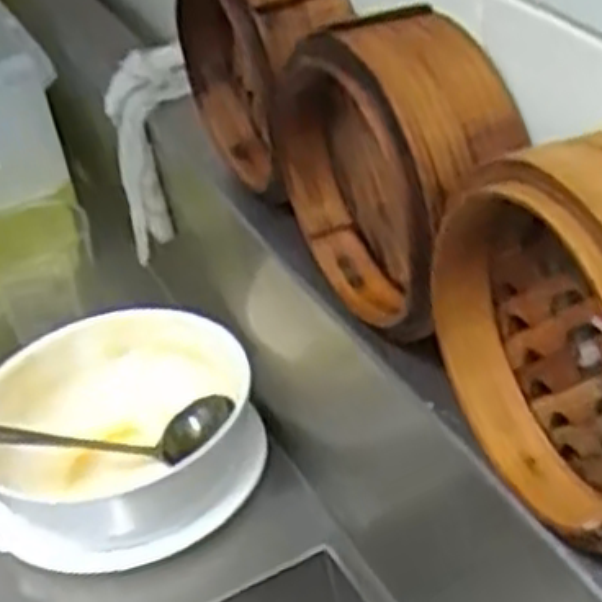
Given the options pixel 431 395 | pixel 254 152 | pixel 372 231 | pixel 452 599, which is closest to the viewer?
pixel 431 395

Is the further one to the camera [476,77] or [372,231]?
[372,231]

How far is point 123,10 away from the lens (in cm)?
148.1

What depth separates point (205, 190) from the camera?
2.816ft

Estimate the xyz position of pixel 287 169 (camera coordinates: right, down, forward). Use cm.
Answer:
(-0.7, -6.9, 55.9)

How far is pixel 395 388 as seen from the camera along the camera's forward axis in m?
0.72

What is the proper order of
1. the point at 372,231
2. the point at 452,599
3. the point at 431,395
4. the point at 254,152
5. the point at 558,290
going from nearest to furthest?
the point at 558,290
the point at 431,395
the point at 372,231
the point at 254,152
the point at 452,599

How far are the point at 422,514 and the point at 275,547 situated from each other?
0.10 meters

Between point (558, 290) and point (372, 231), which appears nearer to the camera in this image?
point (558, 290)

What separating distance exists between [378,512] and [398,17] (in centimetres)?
36.5

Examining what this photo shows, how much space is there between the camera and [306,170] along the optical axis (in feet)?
1.81

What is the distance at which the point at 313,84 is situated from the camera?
505mm

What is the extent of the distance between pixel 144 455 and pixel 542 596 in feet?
1.00

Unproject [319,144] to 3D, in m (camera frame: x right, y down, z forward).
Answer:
(0.010, -0.079, 0.538)

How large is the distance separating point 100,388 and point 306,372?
152 mm

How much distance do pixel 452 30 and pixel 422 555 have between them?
0.42 metres

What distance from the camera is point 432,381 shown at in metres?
0.47

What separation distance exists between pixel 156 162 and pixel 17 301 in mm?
237

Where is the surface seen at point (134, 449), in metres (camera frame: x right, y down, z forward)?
(-0.117, 0.105, 0.772)

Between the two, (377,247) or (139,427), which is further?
(139,427)

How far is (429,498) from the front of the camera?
2.374 feet

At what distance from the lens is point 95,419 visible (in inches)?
31.14

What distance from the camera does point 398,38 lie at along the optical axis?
44.7cm
